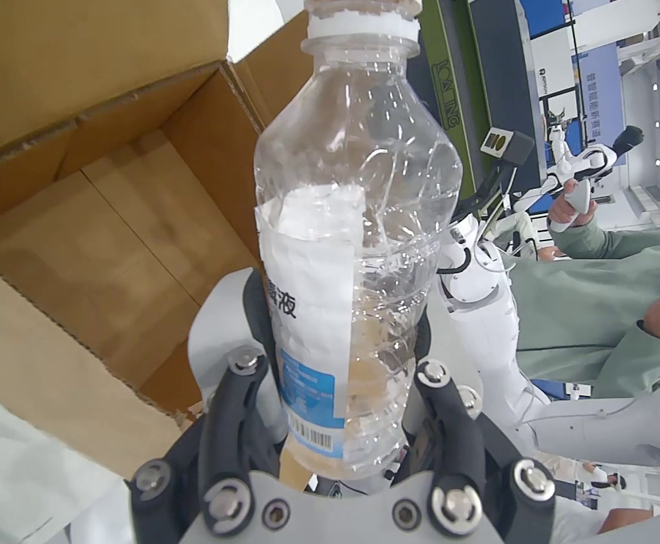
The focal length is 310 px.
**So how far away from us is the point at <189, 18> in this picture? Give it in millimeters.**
About 256 mm

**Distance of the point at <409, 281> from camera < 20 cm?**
Yes

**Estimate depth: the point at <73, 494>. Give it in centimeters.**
About 30.1 cm

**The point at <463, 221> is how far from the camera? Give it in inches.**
About 16.8 in

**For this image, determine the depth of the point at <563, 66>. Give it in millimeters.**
About 3675 mm

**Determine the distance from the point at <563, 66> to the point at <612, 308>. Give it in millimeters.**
About 4654 mm

